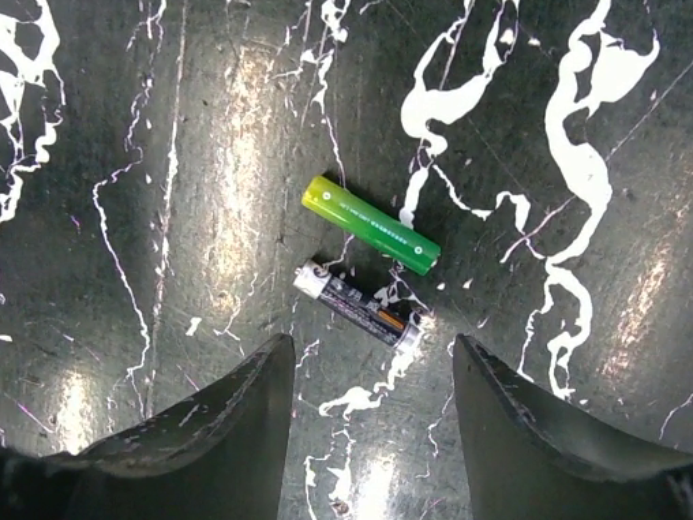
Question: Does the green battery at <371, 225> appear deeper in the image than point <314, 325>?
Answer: No

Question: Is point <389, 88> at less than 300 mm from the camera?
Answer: Yes

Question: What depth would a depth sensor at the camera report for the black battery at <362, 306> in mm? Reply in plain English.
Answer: Seen from the camera, the black battery at <362, 306> lies at a depth of 166 mm.

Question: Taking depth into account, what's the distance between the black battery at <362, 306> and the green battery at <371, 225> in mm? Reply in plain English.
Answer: Between the black battery at <362, 306> and the green battery at <371, 225>, the distance is 26 mm.

